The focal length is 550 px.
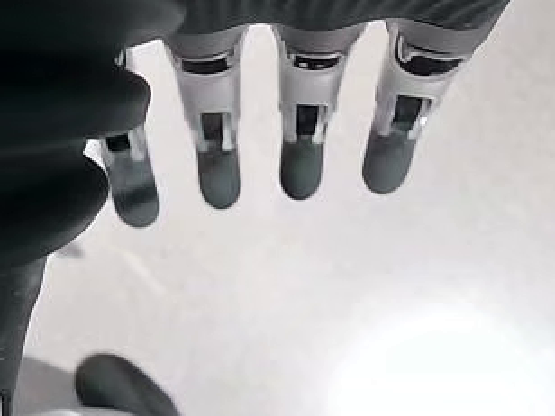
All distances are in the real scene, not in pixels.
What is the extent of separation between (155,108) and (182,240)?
0.537 ft

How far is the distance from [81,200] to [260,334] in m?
0.575

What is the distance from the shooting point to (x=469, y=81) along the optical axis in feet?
2.296

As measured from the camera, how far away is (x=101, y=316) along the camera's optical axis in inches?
24.39

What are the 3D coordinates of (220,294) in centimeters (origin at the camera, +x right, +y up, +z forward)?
(-6.6, -10.0, 62.9)

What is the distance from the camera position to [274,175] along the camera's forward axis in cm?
66.6

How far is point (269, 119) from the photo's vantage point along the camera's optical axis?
0.681m

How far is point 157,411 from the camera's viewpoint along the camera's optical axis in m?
0.570

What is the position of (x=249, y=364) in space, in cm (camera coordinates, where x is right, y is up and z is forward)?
(-3.2, -17.8, 61.0)

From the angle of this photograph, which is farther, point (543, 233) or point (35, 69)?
point (543, 233)

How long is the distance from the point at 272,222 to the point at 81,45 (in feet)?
1.956

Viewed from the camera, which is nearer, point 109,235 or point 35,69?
point 35,69

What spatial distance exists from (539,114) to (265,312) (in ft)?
1.332

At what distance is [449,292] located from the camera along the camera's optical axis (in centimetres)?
63.8

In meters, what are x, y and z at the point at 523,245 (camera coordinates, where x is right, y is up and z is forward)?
(0.286, -0.046, 0.654)

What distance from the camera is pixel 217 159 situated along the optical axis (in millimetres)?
148

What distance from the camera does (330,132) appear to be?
2.229 feet

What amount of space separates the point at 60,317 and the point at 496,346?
50.0 cm

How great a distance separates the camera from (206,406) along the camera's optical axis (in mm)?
597

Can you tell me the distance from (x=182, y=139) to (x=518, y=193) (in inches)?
15.82

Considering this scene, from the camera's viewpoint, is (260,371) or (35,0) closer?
(35,0)
